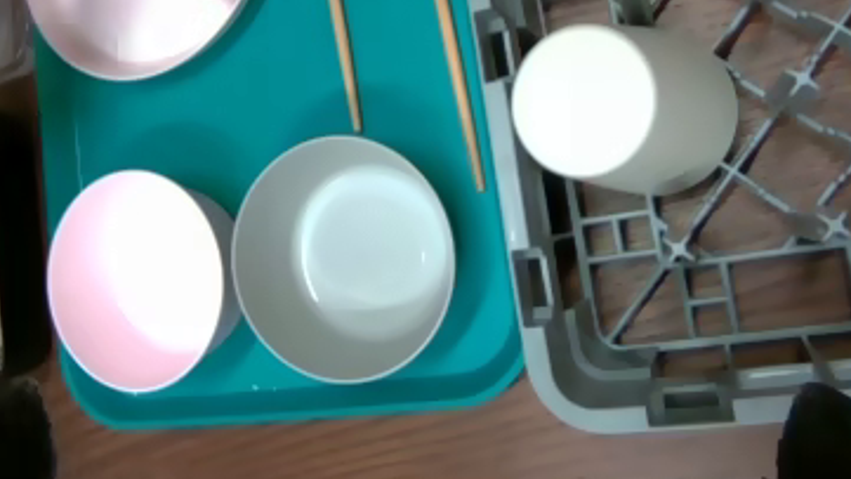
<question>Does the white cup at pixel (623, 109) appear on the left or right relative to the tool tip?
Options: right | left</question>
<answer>right</answer>
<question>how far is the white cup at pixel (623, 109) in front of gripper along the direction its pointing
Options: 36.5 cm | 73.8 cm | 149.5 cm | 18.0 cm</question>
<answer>18.0 cm</answer>
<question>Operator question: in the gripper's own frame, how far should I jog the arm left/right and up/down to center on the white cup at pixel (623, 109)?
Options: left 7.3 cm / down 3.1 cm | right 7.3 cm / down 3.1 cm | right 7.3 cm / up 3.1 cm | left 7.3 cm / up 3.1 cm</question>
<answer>right 7.3 cm / down 3.1 cm</answer>
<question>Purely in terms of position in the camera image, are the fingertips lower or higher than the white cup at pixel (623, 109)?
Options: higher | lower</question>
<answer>lower</answer>
